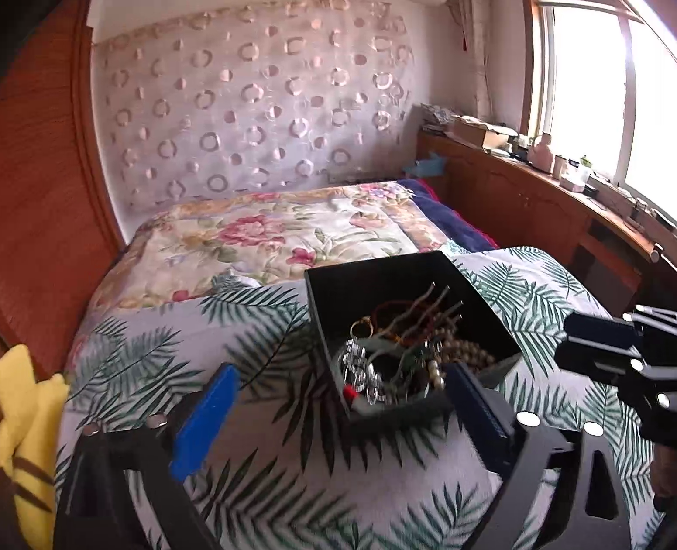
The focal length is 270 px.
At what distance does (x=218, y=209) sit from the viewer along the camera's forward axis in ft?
3.765

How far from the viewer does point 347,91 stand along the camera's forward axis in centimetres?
160.0

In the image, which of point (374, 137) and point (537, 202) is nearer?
point (537, 202)

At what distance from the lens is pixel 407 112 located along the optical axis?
1790mm

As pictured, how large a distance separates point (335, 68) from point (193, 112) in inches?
40.25

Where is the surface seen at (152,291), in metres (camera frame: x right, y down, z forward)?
(-0.547, 0.041, 0.655)

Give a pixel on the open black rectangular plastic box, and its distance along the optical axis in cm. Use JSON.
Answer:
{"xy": [470, 313], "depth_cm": 20.1}

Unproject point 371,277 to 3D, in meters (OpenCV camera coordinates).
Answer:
(0.028, 0.002, 0.229)

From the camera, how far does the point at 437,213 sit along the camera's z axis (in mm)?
1109

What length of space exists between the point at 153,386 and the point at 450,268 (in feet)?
0.936

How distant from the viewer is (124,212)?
1563mm

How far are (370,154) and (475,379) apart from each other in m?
2.086

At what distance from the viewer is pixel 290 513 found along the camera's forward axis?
11.6 cm

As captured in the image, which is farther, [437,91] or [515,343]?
[437,91]

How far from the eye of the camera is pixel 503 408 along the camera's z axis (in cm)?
6.9

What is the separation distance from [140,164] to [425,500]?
7.267ft

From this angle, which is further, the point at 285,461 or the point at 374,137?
the point at 374,137

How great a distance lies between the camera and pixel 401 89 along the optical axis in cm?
165.5
